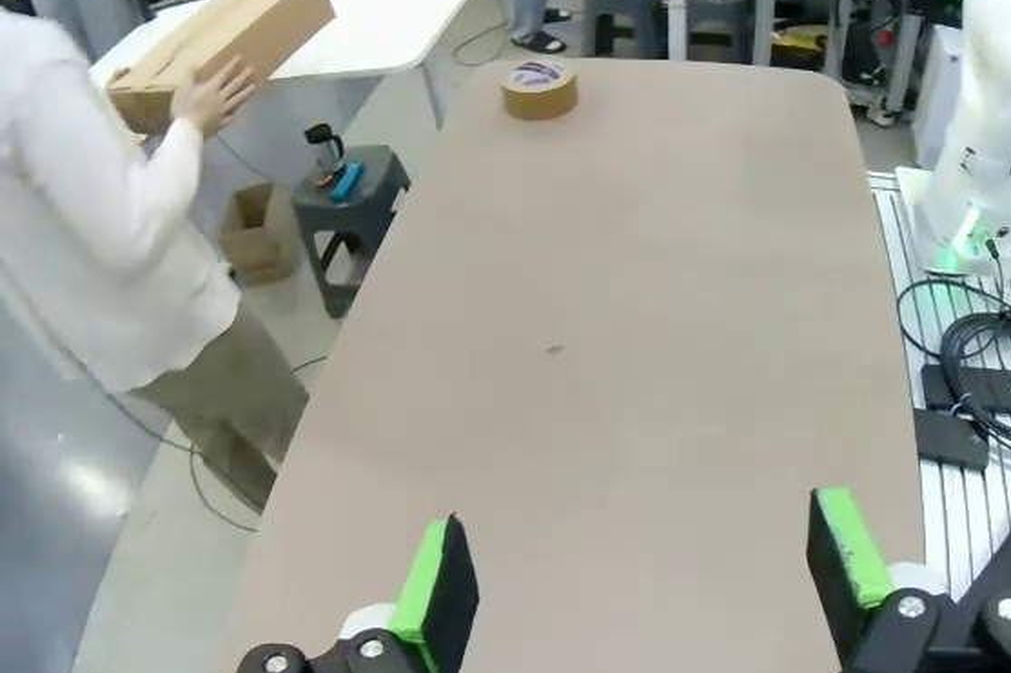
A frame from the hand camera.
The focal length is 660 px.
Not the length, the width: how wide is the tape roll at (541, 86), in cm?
10.3 centimeters
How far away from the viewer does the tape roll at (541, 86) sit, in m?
0.881 meters
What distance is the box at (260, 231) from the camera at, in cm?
186.9 centimeters
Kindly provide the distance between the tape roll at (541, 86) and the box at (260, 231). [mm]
1358 millimeters
